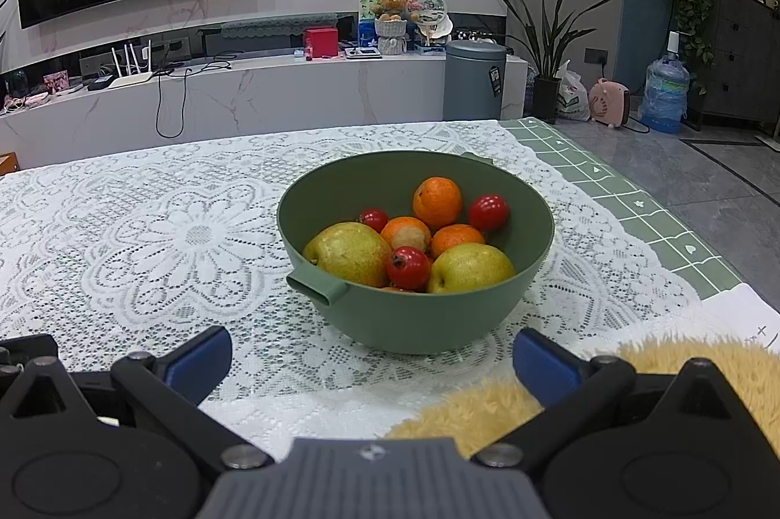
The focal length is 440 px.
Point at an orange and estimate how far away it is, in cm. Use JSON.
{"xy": [436, 199], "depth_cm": 35.6}
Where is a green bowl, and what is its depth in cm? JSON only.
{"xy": [397, 322], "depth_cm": 24.3}
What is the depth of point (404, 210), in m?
0.399
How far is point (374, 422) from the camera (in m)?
0.245
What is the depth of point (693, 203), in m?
1.344
